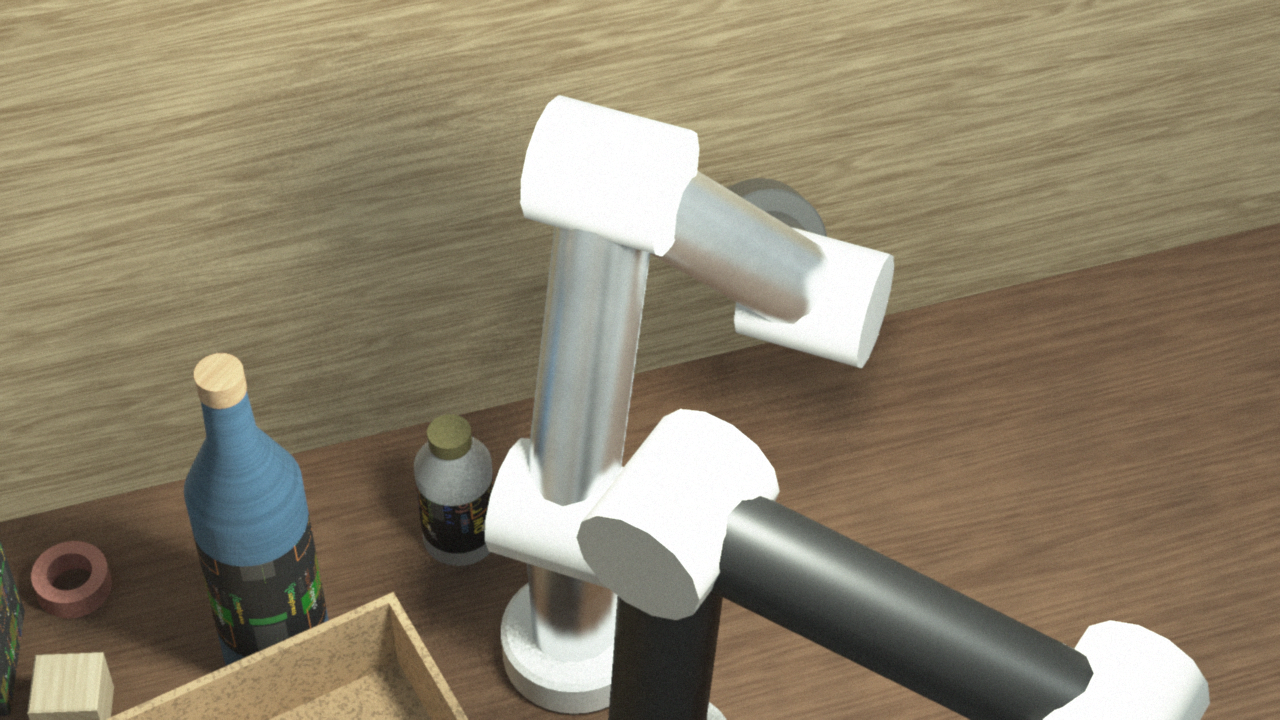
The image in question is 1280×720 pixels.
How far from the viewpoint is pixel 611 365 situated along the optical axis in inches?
63.35

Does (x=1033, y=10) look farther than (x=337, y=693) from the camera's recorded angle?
Yes

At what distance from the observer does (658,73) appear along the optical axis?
2.082m

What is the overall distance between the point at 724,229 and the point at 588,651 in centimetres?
33.3

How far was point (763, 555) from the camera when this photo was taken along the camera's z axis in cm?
138.8

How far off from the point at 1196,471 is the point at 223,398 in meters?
0.736

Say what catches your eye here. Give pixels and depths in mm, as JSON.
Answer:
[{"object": "block", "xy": [71, 687], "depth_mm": 1756}]

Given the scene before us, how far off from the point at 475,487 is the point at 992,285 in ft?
2.498

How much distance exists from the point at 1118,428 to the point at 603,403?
0.496 meters

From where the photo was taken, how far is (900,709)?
5.875ft

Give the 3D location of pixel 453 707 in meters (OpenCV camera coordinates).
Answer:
(-0.121, 0.226, 1.709)

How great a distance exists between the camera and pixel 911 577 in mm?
1400

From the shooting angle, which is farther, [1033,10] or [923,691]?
[1033,10]

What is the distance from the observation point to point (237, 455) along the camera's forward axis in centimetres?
163.8

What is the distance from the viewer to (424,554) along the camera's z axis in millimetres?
1879

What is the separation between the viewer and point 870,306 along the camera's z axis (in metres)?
1.687

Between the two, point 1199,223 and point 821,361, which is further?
point 1199,223

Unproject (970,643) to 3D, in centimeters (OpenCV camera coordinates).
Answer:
(17.4, 14.9, 138.4)
